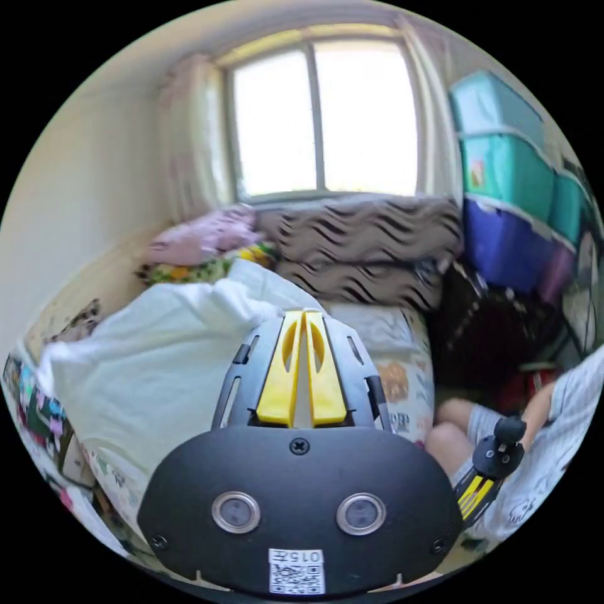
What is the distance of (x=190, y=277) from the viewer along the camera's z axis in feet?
2.514
